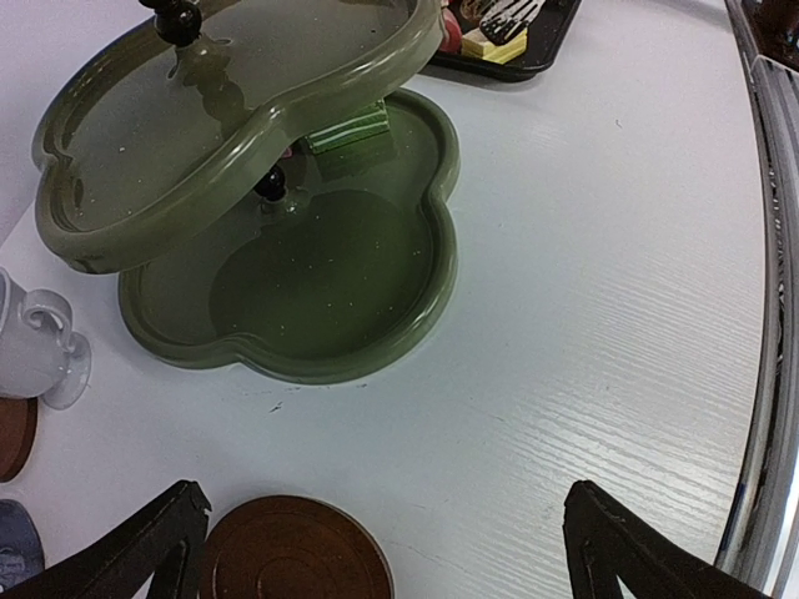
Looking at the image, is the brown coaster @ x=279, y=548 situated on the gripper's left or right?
Left
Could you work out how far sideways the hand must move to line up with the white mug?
Left: 23.1 cm
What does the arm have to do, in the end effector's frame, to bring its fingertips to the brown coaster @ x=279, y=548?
Left: 5.7 cm, down: 11.7 cm, forward: 5.4 cm
